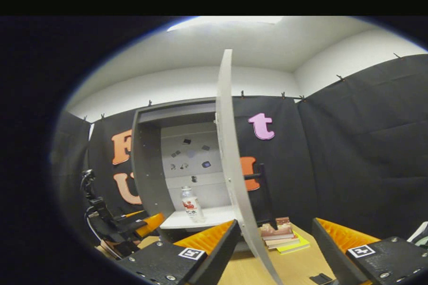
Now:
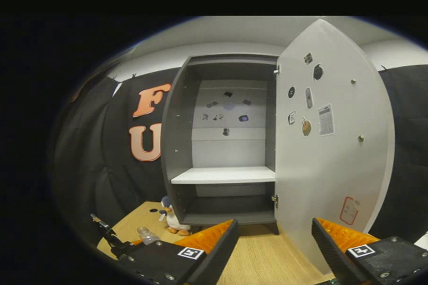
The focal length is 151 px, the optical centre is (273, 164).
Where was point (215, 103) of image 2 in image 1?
[178, 152]
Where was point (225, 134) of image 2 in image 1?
[193, 181]
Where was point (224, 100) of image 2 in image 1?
[185, 148]
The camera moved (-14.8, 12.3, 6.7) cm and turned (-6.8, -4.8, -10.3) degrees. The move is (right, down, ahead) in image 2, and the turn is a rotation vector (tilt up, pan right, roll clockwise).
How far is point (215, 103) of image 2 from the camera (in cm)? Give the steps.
Same point in image 1: (178, 152)
Lens distortion: too large to triangulate
Depth by eye ≈ 76.1 cm
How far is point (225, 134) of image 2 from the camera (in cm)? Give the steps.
Same point in image 1: (193, 181)
Lens distortion: too large to triangulate
Depth by eye ≈ 80.4 cm
